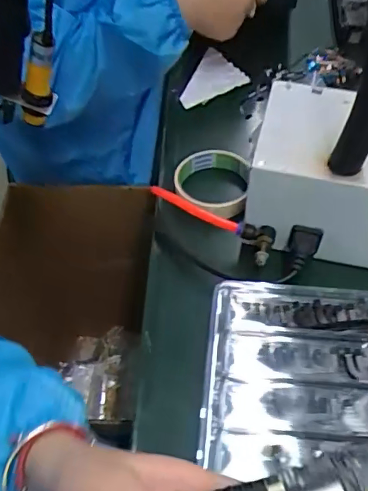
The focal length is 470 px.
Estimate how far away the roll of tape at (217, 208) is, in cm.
51.6
